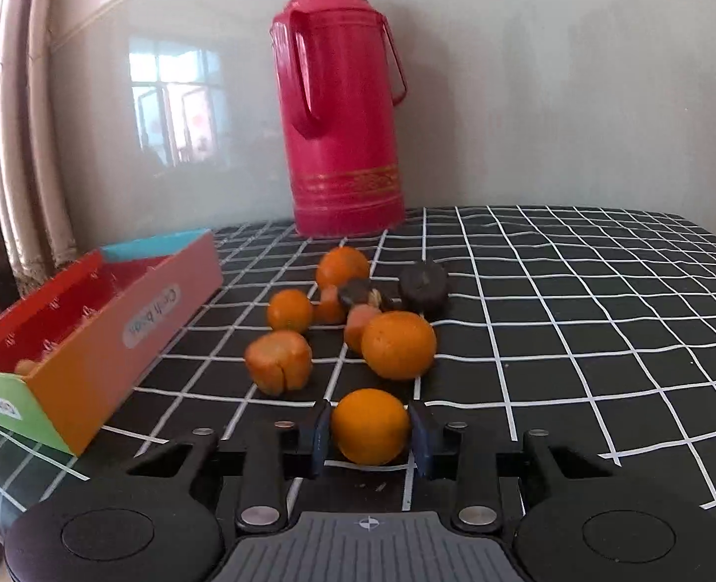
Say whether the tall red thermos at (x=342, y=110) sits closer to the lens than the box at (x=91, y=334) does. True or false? false
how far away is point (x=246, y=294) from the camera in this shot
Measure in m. approx. 0.320 m
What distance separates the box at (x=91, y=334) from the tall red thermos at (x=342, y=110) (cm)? approx. 33.4 cm
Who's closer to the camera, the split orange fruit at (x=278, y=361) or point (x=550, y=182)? the split orange fruit at (x=278, y=361)
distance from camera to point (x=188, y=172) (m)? approx. 0.582 m
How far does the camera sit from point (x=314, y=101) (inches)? approx. 14.4 in
